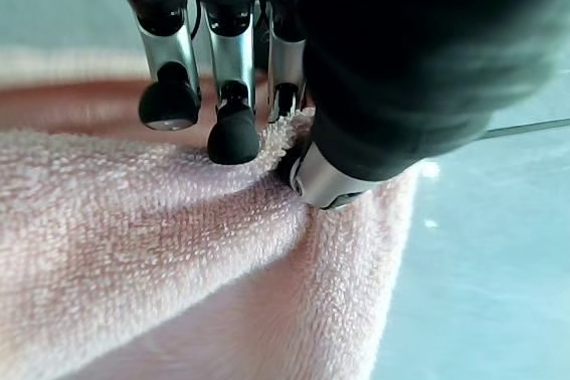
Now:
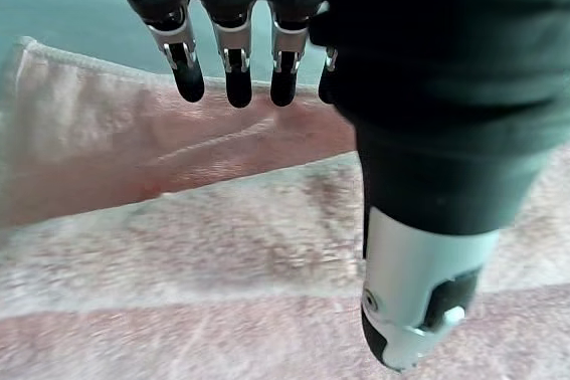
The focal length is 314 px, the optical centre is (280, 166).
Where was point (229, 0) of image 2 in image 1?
on the gripper
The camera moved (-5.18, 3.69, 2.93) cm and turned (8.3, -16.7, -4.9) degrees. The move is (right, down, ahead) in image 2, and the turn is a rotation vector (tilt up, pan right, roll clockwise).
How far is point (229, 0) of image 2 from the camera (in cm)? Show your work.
Match in image 1: it moves with the camera, so can't triangulate
Depth ≈ 8.2 cm
